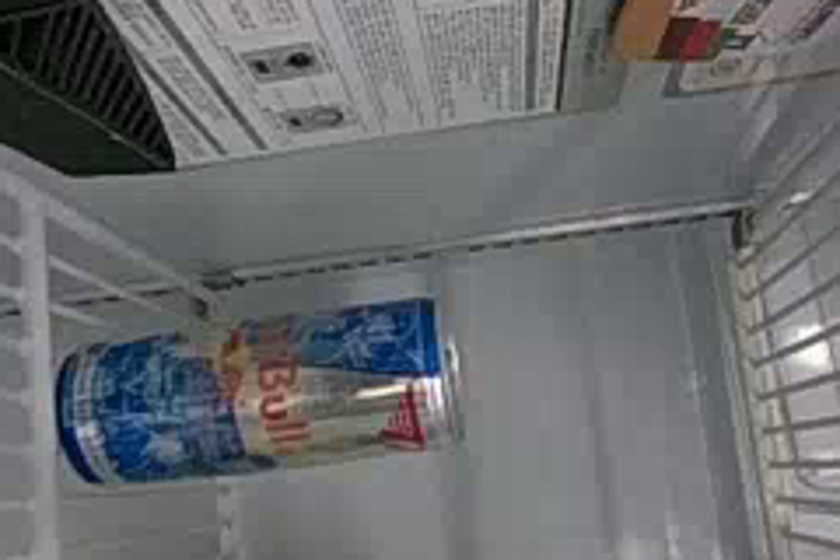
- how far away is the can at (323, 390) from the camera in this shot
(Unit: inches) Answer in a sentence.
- The can at (323, 390) has a depth from the camera of 9.5 inches.
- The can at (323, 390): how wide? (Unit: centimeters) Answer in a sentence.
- To grasp the can at (323, 390), the gripper must open about 4.9 centimeters.
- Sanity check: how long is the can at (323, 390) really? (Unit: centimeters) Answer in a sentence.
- At its longest, the can at (323, 390) measures roughly 13.0 centimeters.
